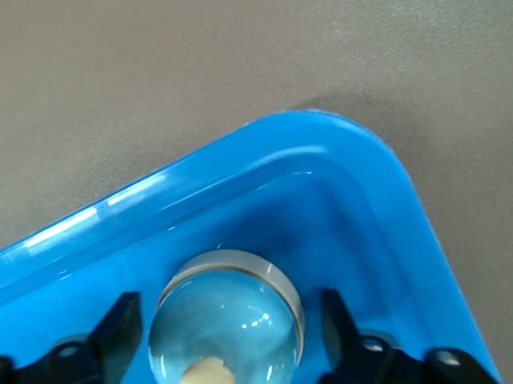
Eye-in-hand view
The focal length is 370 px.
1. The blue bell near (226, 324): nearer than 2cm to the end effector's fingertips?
No
